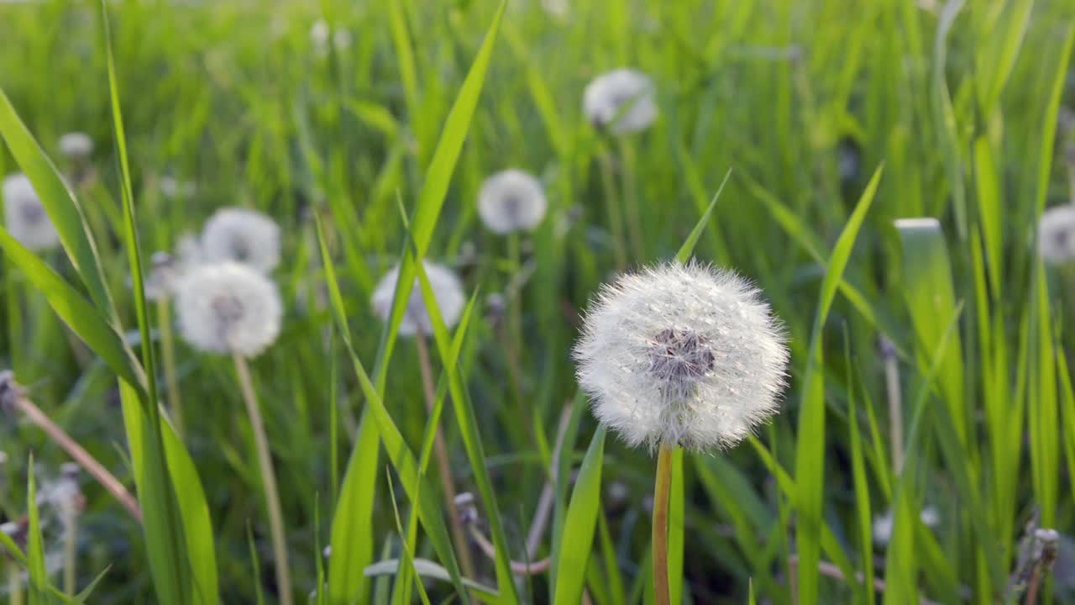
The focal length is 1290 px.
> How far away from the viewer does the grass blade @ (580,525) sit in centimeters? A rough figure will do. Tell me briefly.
I'd say 28 centimetres.
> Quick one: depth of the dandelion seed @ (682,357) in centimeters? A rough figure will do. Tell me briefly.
27 centimetres, roughly.
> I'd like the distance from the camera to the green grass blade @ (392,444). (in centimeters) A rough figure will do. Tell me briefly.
About 29 centimetres.
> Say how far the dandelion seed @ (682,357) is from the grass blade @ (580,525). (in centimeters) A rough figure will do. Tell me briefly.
4 centimetres or so.
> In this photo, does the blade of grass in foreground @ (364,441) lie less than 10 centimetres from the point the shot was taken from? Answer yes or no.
no
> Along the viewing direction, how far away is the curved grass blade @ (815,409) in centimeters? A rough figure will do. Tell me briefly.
It's 30 centimetres away.
